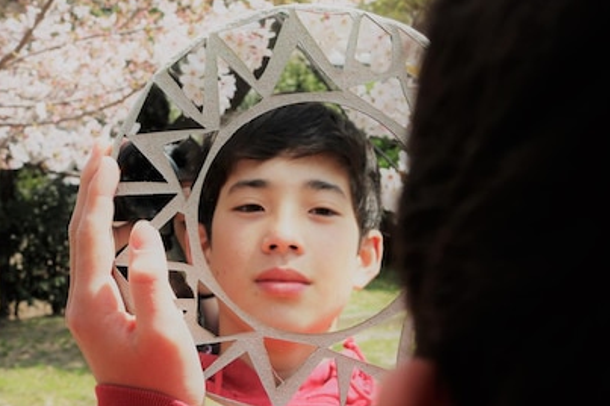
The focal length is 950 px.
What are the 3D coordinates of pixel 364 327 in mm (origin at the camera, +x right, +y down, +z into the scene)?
(70, 148, 1130)

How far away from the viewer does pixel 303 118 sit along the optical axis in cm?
114

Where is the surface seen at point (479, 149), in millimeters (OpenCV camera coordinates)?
(51, -16, 277)

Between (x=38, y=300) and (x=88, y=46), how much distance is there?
469 centimetres

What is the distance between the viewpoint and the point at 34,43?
3.71 m

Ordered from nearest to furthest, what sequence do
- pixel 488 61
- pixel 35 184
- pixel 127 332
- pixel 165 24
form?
1. pixel 488 61
2. pixel 127 332
3. pixel 165 24
4. pixel 35 184

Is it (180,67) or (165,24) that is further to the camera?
(165,24)

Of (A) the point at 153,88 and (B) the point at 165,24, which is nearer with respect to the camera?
(A) the point at 153,88

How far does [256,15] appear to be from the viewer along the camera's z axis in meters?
1.10

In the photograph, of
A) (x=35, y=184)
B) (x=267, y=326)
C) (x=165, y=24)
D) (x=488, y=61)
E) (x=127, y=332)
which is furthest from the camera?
(x=35, y=184)

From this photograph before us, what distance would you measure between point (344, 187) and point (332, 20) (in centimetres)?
20

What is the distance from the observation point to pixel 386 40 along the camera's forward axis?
1121 mm

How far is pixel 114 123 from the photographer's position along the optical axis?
3.80m

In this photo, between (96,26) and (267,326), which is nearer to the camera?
(267,326)

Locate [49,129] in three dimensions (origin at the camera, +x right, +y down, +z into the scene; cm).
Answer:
(-109, -31, 401)

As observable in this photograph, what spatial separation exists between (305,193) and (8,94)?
9.82ft

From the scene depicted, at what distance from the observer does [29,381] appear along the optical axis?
19.7 feet

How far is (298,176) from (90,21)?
10.2ft

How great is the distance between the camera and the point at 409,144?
32 centimetres

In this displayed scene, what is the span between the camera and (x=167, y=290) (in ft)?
2.52

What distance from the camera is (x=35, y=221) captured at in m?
7.83

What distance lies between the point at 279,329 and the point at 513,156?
2.84ft

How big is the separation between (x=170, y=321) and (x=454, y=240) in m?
0.51
